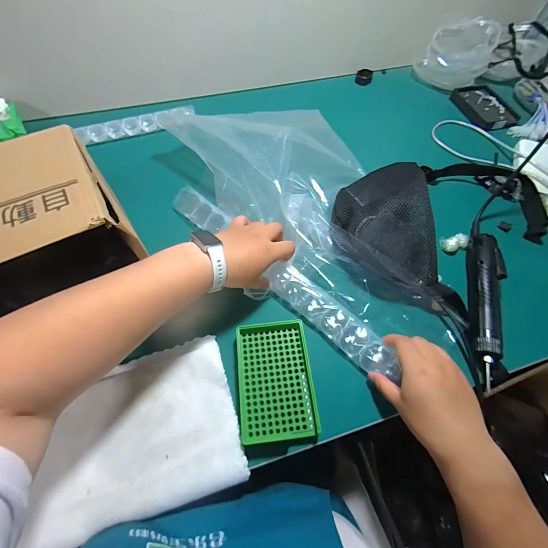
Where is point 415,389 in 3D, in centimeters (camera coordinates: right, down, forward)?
(14.8, 12.0, 29.0)

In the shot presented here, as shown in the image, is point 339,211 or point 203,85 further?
point 203,85

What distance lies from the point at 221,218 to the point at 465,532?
18.64 inches

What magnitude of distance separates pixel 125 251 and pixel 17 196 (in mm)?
130

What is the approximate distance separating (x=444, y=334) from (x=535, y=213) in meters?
0.279

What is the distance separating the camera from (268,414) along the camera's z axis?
328 mm

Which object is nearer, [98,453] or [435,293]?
[98,453]

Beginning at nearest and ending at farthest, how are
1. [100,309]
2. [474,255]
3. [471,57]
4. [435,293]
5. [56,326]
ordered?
1. [56,326]
2. [100,309]
3. [435,293]
4. [474,255]
5. [471,57]

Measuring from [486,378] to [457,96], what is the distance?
1.949 feet

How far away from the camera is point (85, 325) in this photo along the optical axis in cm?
23.0

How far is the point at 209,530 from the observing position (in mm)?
280

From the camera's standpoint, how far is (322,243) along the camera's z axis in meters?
0.442

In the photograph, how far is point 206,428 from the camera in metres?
0.322

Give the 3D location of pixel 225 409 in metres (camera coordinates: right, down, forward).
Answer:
(-0.058, 0.161, 0.331)

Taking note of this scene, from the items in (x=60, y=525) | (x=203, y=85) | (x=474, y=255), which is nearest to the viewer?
(x=60, y=525)

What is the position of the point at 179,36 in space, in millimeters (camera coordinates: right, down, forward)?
(-218, -549, 641)

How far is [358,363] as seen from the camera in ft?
1.199

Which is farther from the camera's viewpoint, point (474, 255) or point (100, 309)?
point (474, 255)

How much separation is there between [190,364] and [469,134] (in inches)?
25.85

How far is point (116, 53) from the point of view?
57.7cm

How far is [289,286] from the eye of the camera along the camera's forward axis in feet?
1.319

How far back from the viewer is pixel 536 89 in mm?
578

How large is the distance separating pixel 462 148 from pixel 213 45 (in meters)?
0.637
